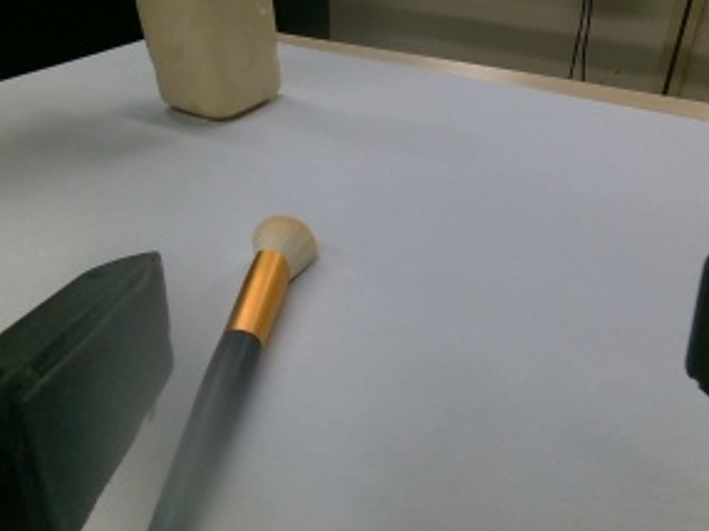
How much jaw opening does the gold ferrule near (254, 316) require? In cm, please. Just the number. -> 1.7
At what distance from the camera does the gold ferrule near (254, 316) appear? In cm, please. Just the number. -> 21.6
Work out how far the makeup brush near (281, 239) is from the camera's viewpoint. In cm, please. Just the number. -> 25.0
